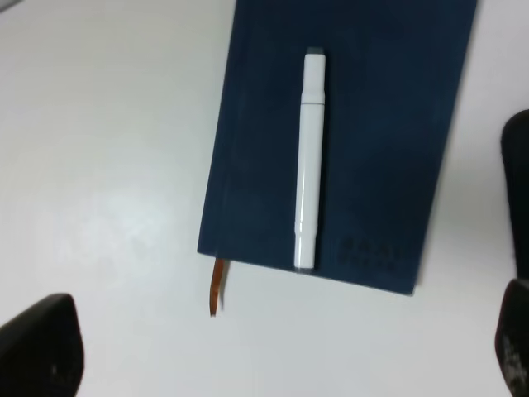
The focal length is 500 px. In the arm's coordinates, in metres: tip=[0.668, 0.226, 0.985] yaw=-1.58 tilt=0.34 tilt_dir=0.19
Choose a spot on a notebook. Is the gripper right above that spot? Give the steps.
Notebook: at (395, 51)
Where the gripper would land: (294, 224)
Gap right in the image ~ 0.067 m
Gap up in the image ~ 0.116 m
Image right, in the arm's axes = (cos(yaw), sin(yaw)) = (cos(-1.58), sin(-1.58)) = (-0.009, -1.000)
Image up, in the arm's axes = (-sin(yaw), cos(yaw)) = (1.000, -0.009)
Move = gap right * image right + gap up * image up = 0.067 * (-0.009, -1.000) + 0.116 * (1.000, -0.009) = (0.115, -0.068) m
New position = tip + move = (0.668, 0.226) + (0.115, -0.068) = (0.783, 0.158) m
Distance to move = sqrt(0.115**2 + (-0.068)**2) = 0.134 m
Lined up (within 0.02 m)? 0.134 >= 0.02, so no
